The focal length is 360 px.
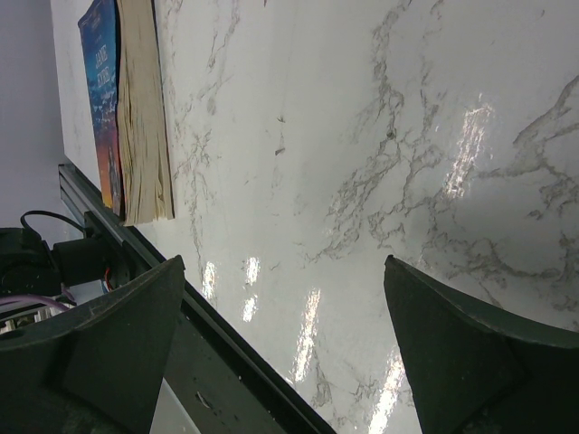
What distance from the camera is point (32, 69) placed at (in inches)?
24.39

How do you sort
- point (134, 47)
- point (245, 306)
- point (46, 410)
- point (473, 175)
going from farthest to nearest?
point (134, 47), point (245, 306), point (473, 175), point (46, 410)

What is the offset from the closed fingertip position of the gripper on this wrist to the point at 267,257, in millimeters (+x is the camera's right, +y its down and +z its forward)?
(-12, 6, 93)

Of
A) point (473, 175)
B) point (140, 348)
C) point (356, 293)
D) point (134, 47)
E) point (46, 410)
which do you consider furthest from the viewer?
point (134, 47)

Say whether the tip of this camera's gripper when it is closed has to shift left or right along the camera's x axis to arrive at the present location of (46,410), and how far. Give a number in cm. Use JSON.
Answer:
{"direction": "left", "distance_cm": 4.3}

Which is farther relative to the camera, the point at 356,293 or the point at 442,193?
the point at 356,293

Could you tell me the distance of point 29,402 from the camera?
0.201 ft

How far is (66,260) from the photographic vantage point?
1.492 ft

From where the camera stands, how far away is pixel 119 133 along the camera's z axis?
0.998 ft

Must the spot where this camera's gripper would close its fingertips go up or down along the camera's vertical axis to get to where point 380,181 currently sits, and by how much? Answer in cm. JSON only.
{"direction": "up", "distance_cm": 3.8}

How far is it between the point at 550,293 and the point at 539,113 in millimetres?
63

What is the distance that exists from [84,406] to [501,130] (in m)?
0.151

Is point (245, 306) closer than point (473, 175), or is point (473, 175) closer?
point (473, 175)

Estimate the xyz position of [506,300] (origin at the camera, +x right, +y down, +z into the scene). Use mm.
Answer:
(84, 32, 134)

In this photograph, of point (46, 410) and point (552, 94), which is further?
point (552, 94)

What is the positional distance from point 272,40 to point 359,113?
7.8cm

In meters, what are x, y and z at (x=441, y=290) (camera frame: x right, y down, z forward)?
(0.046, 0.022, 0.104)

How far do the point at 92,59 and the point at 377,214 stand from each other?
0.358 metres

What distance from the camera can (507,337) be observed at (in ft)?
0.223

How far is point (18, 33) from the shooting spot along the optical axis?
0.591 meters

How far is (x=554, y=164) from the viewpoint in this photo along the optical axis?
0.384 ft

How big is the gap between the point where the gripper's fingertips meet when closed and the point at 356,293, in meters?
0.059

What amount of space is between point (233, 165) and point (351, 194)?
0.346 ft

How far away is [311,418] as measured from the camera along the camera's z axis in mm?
235

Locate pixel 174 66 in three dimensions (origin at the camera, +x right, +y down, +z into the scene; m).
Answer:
(-0.096, -0.128, 0.296)

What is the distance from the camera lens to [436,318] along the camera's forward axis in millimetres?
98

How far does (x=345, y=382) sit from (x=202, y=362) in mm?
182
